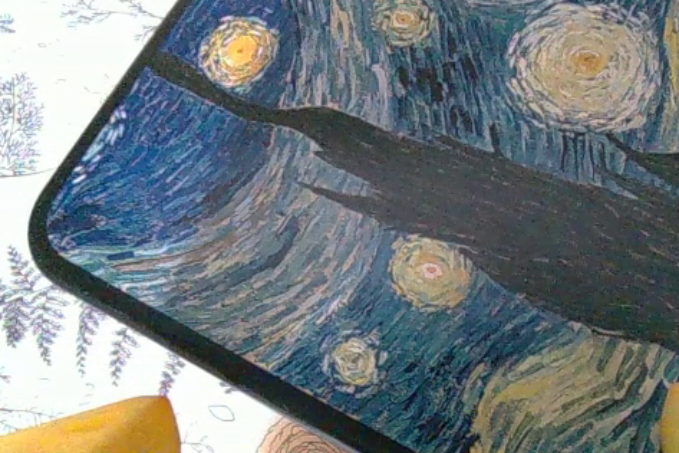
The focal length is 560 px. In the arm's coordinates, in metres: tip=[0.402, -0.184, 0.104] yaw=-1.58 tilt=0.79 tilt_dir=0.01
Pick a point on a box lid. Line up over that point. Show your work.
Box lid: at (517, 157)
Where the gripper would land: (418, 419)
Gap right in the picture: about 0.022 m
Gap up in the picture: about 0.051 m
Picture right, in the arm's axes = (cos(yaw), sin(yaw)) = (cos(-1.58), sin(-1.58)) = (-0.009, -1.000)
Picture up, in the arm's axes = (-sin(yaw), cos(yaw)) = (1.000, -0.009)
Move = gap right * picture right + gap up * picture up = 0.022 * (-0.009, -1.000) + 0.051 * (1.000, -0.009) = (0.051, -0.022) m
Goal = tip + move = (0.402, -0.184) + (0.051, -0.022) = (0.453, -0.206) m
Length of the move = sqrt(0.051^2 + (-0.022)^2) = 0.056 m
Lined up to begin with (within 0.02 m)? 0.056 >= 0.02, so no
